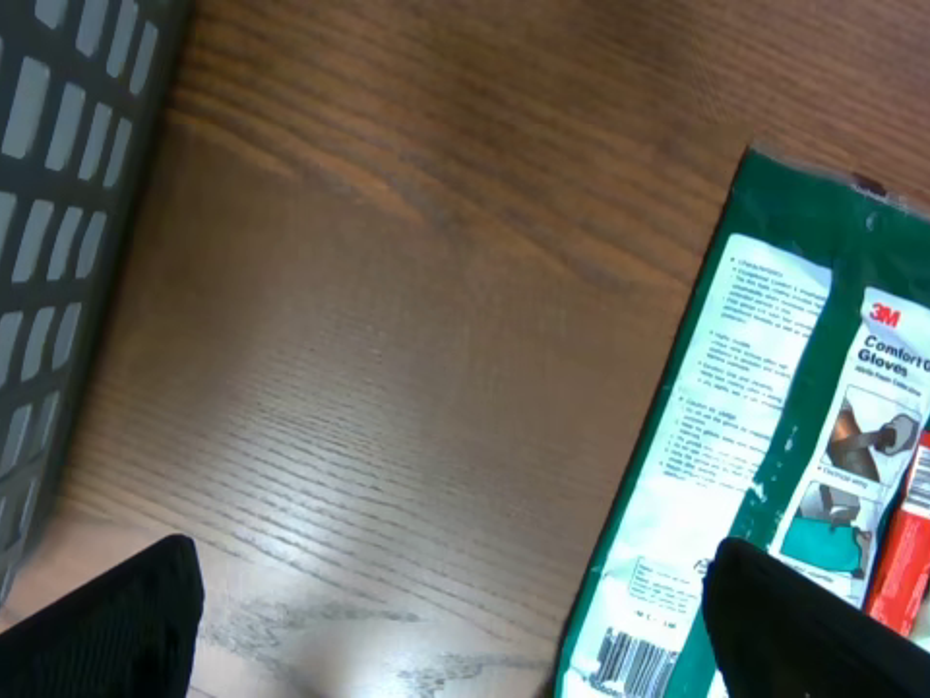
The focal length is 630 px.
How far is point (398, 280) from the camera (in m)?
0.293
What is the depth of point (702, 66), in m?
0.290
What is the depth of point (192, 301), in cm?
29.1
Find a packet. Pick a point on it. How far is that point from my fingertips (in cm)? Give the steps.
Where the fingertips would meet: at (442, 572), depth ≈ 9.5 cm
Packet: at (824, 332), depth ≈ 29.0 cm
Forward = object depth - fingertip depth = 29.0 - 9.5 = 19.5 cm
Right of the fingertips ≈ 17.5 cm
Down from the fingertips ≈ -4.2 cm
Distance = √(forward² + right² + down²) = √(19.5² + 17.5² + (-4.2)²) = 26.5 cm
